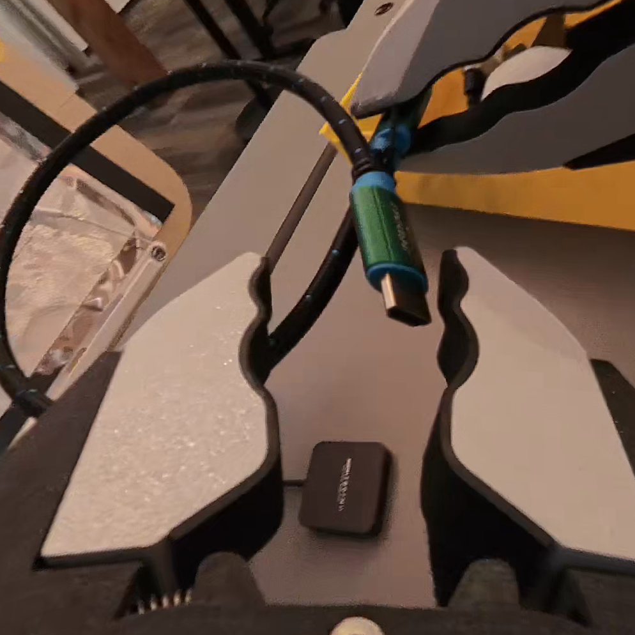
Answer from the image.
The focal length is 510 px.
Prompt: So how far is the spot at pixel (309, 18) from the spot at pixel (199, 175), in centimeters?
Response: 111.7 cm

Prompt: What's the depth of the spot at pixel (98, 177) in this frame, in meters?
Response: 0.407 m

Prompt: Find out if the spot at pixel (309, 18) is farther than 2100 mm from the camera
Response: yep

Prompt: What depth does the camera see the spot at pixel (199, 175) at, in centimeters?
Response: 234.3 cm

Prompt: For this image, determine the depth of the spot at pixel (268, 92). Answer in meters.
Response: 2.177 m

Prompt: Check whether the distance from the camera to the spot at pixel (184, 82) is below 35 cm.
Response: yep

